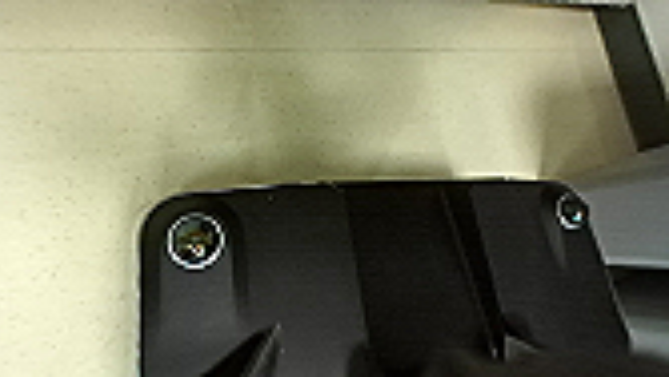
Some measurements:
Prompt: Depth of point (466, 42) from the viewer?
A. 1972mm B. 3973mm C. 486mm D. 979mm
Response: D.

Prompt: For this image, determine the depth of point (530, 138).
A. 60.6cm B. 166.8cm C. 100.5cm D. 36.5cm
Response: C.

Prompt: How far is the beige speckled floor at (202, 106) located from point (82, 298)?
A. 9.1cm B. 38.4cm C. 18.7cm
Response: B.

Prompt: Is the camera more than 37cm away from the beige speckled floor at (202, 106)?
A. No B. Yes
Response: B.

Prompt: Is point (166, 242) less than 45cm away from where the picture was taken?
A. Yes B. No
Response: A.

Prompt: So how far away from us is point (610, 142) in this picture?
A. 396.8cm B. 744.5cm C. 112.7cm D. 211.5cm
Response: C.

